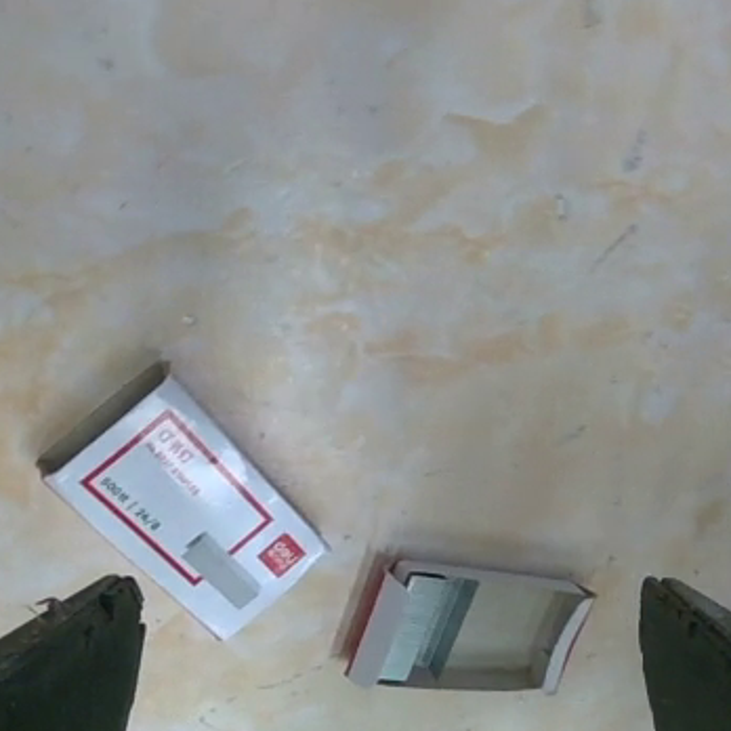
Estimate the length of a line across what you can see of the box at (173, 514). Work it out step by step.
Physical size ~ 3.7 cm
Edges: (128, 556), (241, 454)
Apparent size = sqrt((241 - 128)**2 + (556 - 454)**2) = 152 px
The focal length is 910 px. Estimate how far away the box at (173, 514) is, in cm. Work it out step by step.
Distance = focal length * physical size / apparent size = 910 * 3.7 / 152 = 22.2 cm
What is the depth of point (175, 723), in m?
0.26
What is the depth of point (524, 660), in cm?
30.9
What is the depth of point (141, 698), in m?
0.26
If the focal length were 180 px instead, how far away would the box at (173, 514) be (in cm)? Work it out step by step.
Distance = focal length * physical size / apparent size = 180 * 3.7 / 152 = 4.4 cm
